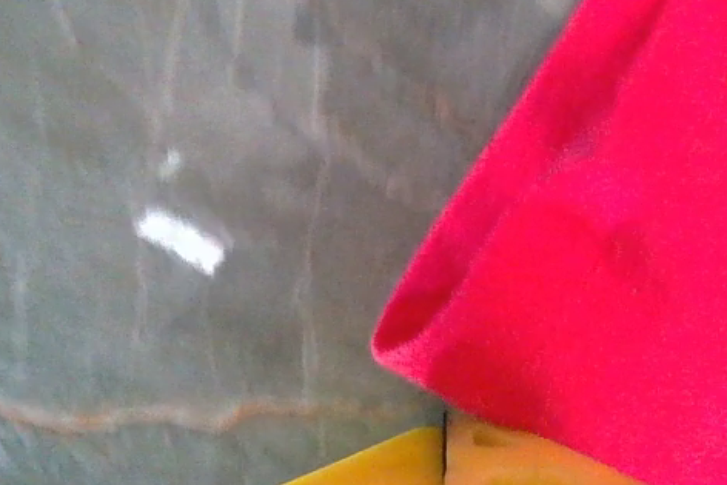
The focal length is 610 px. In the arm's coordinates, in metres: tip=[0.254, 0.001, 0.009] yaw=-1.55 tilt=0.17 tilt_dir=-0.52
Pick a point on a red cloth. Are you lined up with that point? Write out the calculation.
Red cloth: at (676, 279)
Spot straight below the gripper: (445, 442)
Offset right in the picture ~ 0.033 m
Offset up in the picture ~ 0.026 m
Picture right, in the arm's axes = (cos(yaw), sin(yaw)) = (cos(-1.55), sin(-1.55)) = (0.021, -1.000)
Picture up, in the arm's axes = (-sin(yaw), cos(yaw)) = (1.000, 0.021)
Move = offset right * picture right + offset up * picture up = 0.033 * (0.021, -1.000) + 0.026 * (1.000, 0.021) = (0.027, -0.032) m
Goal = tip + move = (0.254, 0.001) + (0.027, -0.032) = (0.281, -0.031) m
Length of the move = sqrt(0.027**2 + (-0.032)**2) = 0.042 m
Lined up (within 0.02 m)? 0.042 >= 0.02, so no
